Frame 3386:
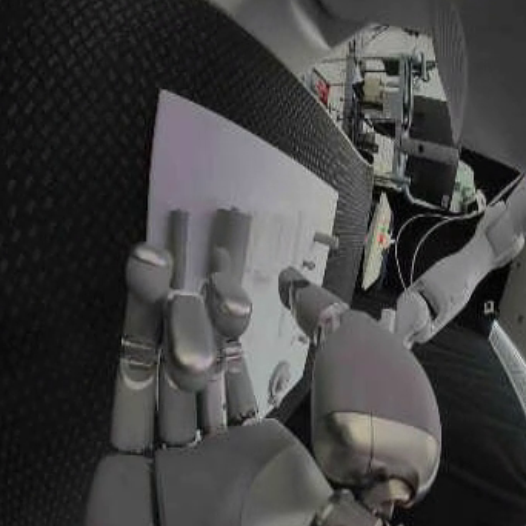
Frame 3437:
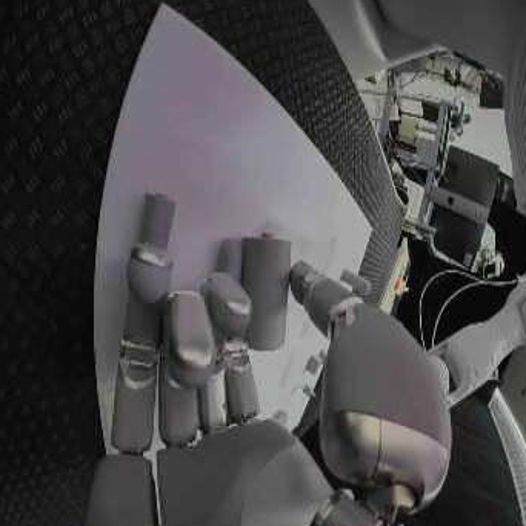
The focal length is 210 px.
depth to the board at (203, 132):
10.1 cm
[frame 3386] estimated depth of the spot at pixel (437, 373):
120.6 cm
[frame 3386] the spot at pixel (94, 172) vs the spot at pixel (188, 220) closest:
the spot at pixel (94, 172)
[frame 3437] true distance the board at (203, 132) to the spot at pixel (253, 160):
3.7 cm
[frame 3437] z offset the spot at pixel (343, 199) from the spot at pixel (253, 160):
10.6 cm
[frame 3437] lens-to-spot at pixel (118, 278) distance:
8.8 cm
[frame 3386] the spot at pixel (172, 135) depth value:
14.0 cm
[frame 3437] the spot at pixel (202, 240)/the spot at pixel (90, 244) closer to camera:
the spot at pixel (90, 244)
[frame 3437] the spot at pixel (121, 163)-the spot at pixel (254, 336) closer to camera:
the spot at pixel (121, 163)
